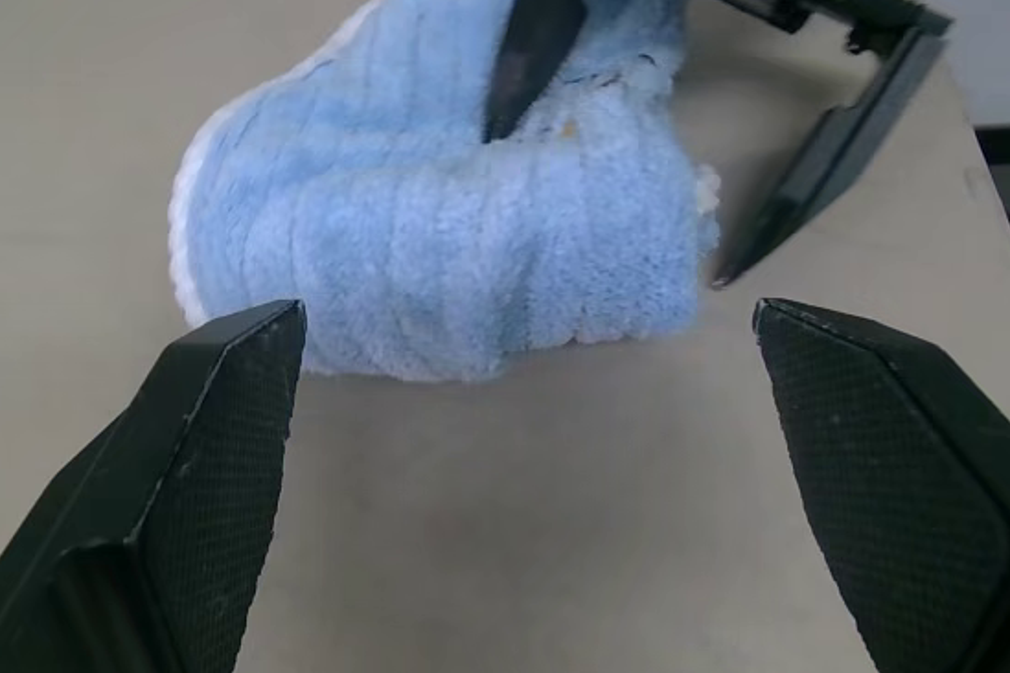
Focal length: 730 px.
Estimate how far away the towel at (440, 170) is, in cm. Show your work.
Real size ~ 12.6 cm
Edges: (169, 214), (672, 133)
Apparent size = sqrt((672 - 169)**2 + (214 - 133)**2) = 509 px
Distance from the camera = focal length * real size / apparent size = 730 * 12.6 / 509 = 18.1 cm
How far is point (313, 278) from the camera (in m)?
0.17
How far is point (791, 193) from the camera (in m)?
0.17
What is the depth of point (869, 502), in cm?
7.5
